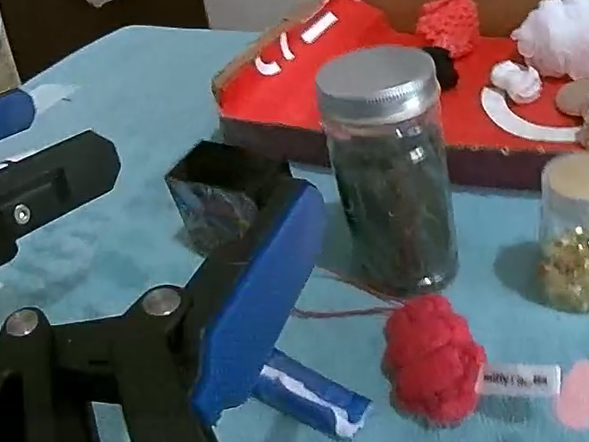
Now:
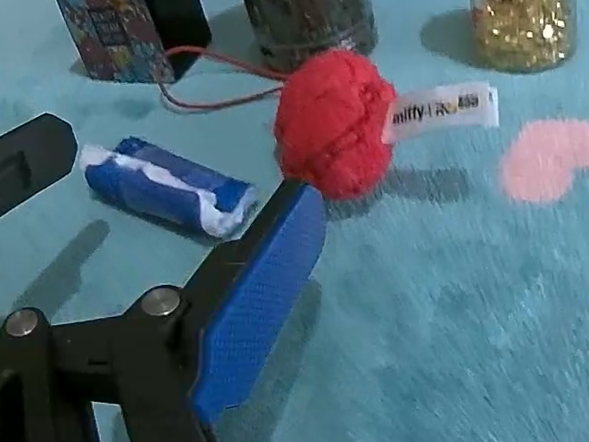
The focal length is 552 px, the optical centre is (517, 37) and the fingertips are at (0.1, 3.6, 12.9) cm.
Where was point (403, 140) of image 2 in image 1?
[489, 391]
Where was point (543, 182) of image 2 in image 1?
[583, 414]
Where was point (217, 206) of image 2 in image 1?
[348, 419]
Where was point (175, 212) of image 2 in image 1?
[313, 418]
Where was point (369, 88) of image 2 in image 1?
[467, 352]
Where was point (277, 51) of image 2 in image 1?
[376, 272]
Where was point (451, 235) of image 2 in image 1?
out of view
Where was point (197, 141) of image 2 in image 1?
[318, 348]
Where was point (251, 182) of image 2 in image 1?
[371, 398]
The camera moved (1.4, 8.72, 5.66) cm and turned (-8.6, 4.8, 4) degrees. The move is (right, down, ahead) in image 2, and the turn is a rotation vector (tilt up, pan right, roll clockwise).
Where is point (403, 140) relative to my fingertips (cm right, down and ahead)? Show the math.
In image 1: (489, 391)
Lens distortion: too large to triangulate
Estimated depth ≈ 19.0 cm
Right of the camera = (x - centre x) * depth / focal length = (403 - 517) * 19.0 / 552 = -3.9 cm
Down from the camera = (y - centre y) * depth / focal length = (140 - 37) * 19.0 / 552 = 3.5 cm
Offset = (right, down, depth) - fingertips = (-3.9, 3.5, 19.0) - (0.1, 3.6, 12.9) = (-4.0, -0.1, 6.1) cm
Between the fingers? no
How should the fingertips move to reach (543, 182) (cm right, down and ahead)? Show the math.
In image 1: (583, 414)
Lens distortion: too large to triangulate
Estimated depth ≈ 17.0 cm
Right of the camera = (x - centre x) * depth / focal length = (543 - 517) * 17.0 / 552 = 0.8 cm
Down from the camera = (y - centre y) * depth / focal length = (182 - 37) * 17.0 / 552 = 4.5 cm
Offset = (right, down, depth) - fingertips = (0.8, 4.5, 17.0) - (0.1, 3.6, 12.9) = (0.7, 0.9, 4.1) cm
Between the fingers? no
